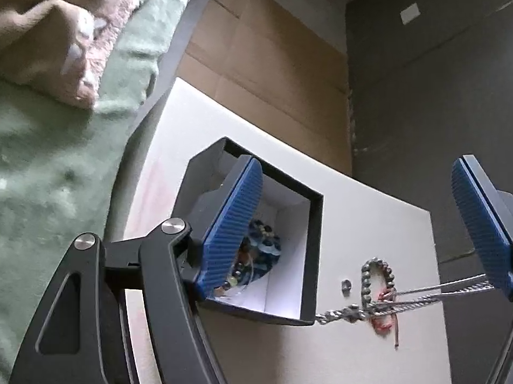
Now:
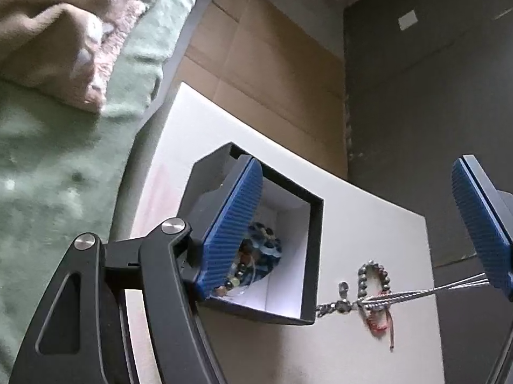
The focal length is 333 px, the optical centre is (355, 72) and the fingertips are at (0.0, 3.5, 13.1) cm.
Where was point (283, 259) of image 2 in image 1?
[282, 257]
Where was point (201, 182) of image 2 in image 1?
[197, 180]
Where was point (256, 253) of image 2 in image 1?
[254, 251]
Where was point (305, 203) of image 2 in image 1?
[305, 199]
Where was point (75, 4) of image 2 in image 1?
out of view
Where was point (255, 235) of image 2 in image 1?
[253, 233]
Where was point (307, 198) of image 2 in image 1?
[307, 194]
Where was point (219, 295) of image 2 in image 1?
[216, 295]
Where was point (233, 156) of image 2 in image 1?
[230, 153]
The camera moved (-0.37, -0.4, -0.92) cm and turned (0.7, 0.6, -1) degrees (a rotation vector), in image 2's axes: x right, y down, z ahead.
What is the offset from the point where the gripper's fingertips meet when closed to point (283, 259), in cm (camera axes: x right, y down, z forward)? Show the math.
Same point in image 1: (282, 257)
Lens distortion: too large to triangulate
Estimated depth ≈ 24.8 cm
Right of the camera ≈ -6.1 cm
Down from the camera ≈ 16.0 cm
Offset = (right, down, depth) - fingertips = (-6.1, 16.0, 24.8) - (0.0, 3.5, 13.1) = (-6.1, 12.5, 11.7) cm
Between the fingers? no
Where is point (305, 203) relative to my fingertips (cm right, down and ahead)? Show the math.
Same point in image 1: (305, 199)
Lens distortion: small
Without the rotation = (305, 199) rotated by (-0.7, -0.6, 1) degrees = (299, 203)
Disparity in x = 299 - 305 = -6 px, too small to triangulate
Estimated depth ≈ 26.8 cm
Right of the camera ≈ -4.3 cm
Down from the camera ≈ 11.2 cm
Offset = (right, down, depth) - fingertips = (-4.3, 11.2, 26.8) - (0.0, 3.5, 13.1) = (-4.3, 7.7, 13.7) cm
Between the fingers? no
